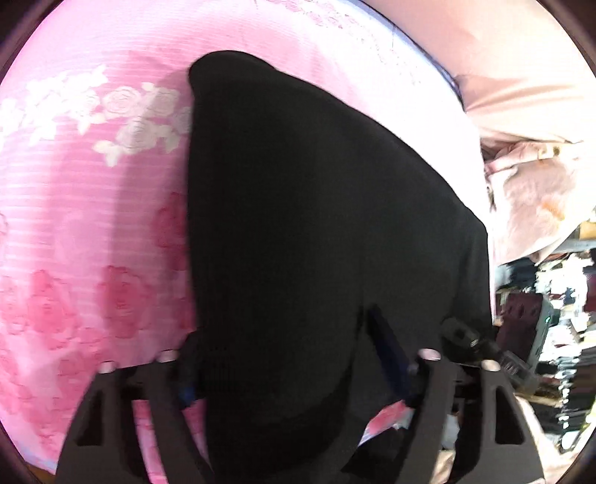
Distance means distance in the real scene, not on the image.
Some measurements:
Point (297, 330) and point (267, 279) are 27 millimetres apart.
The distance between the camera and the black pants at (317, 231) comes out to 110 millimetres.
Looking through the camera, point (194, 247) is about 96 millimetres away.
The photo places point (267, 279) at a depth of 98 millimetres.
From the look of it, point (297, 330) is 100 millimetres from the camera.
